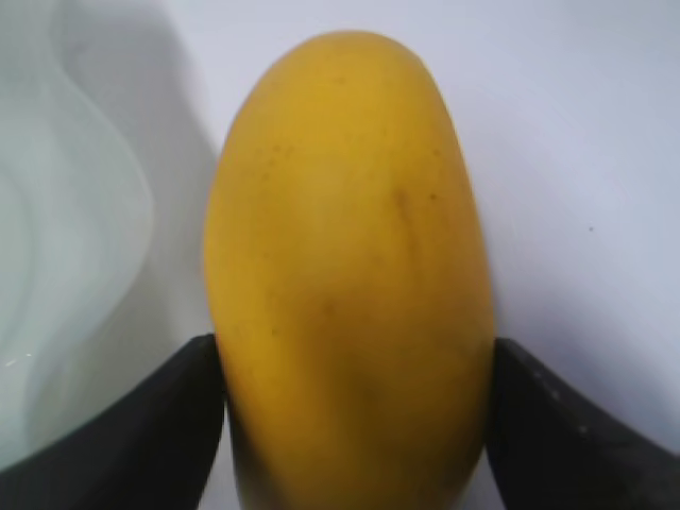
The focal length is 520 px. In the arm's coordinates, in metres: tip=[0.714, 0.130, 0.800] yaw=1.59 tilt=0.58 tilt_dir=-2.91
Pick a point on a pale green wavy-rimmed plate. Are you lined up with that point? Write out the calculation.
Pale green wavy-rimmed plate: pixel (64, 234)
Where the gripper would land: (350, 374)
Gap right in the picture ≈ -0.095 m
Gap up in the picture ≈ 0.040 m
Picture right, in the arm's axes = (cos(yaw), sin(yaw)) = (cos(1.59), sin(1.59)) = (-0.019, 1.000)
Picture up, in the arm's axes = (-sin(yaw), cos(yaw)) = (-1.000, -0.019)
Move = gap right × picture right + gap up × picture up = -0.095 × (-0.019, 1.000) + 0.040 × (-1.000, -0.019) = (-0.038, -0.096) m
Goal = tip + move = (0.714, 0.130) + (-0.038, -0.096) = (0.676, 0.034) m
Distance to move = √((-0.038)² + (-0.096)²) = 0.103 m
Lined up (within 0.02 m)? 0.103 ≥ 0.02, so no
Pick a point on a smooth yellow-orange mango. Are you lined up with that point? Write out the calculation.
Smooth yellow-orange mango: pixel (349, 277)
Where the gripper would land: (350, 374)
Gap right in the picture ≈ 0.004 m
Gap up in the picture ≈ 0.017 m
Picture right, in the arm's axes = (cos(yaw), sin(yaw)) = (cos(1.59), sin(1.59)) = (-0.019, 1.000)
Picture up, in the arm's axes = (-sin(yaw), cos(yaw)) = (-1.000, -0.019)
Move = gap right × picture right + gap up × picture up = 0.004 × (-0.019, 1.000) + 0.017 × (-1.000, -0.019) = (-0.017, 0.004) m
Goal = tip + move = (0.714, 0.130) + (-0.017, 0.004) = (0.697, 0.134) m
Distance to move = √((-0.017)² + 0.004²) = 0.017 m
Lined up (within 0.02 m)? 0.017 < 0.02, so yes
